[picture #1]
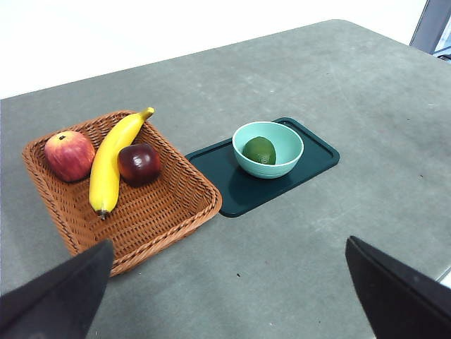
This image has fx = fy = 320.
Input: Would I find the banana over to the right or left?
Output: Left.
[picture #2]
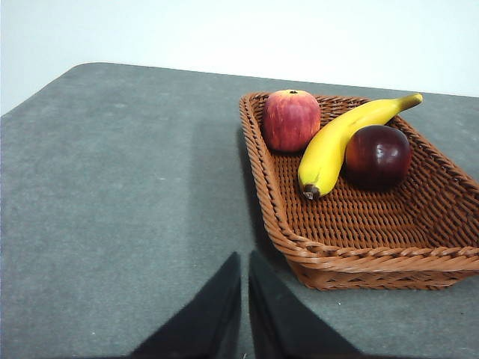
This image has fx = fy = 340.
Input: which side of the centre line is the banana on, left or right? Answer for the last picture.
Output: Right.
